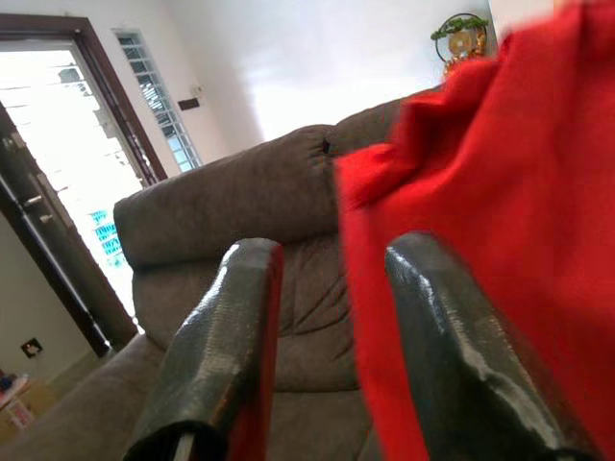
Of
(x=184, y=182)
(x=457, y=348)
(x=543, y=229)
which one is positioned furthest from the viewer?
(x=184, y=182)

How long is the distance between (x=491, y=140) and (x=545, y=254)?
36 mm

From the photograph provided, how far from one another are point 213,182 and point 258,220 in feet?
0.44

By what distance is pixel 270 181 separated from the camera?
0.76 meters

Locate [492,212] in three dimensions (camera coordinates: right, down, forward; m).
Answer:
(0.053, -0.005, 0.112)

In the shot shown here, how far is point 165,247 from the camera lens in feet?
3.01

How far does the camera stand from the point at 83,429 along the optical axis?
2.645ft

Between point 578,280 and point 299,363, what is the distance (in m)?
0.74

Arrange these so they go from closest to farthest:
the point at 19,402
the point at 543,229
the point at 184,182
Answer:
the point at 543,229 → the point at 184,182 → the point at 19,402

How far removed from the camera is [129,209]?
0.96 m

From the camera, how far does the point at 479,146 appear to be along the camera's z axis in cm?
11.5

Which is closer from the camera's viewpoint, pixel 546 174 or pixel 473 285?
pixel 473 285

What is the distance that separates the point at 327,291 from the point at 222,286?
0.70m

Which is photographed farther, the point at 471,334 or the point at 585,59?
the point at 585,59

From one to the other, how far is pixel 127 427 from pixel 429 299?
0.95 metres

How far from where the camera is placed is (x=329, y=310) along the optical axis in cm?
76.6

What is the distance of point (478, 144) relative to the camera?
11.5cm

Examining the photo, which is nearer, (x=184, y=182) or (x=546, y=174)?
(x=546, y=174)

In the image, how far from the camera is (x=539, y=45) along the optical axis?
116 mm

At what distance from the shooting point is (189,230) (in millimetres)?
866

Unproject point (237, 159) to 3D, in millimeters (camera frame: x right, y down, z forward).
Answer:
(-152, -144, 816)

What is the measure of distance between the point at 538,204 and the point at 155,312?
98.4cm

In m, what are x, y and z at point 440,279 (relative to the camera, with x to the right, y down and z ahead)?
(0.025, 0.010, 0.073)
